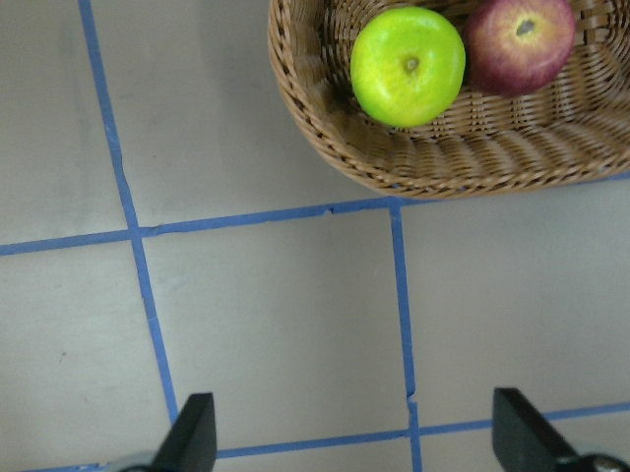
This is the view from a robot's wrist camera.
gripper translation to the apple at (408, 58) (inches; use signs: + is left and down and forward) ... [-1.9, -6.3, 6.6]
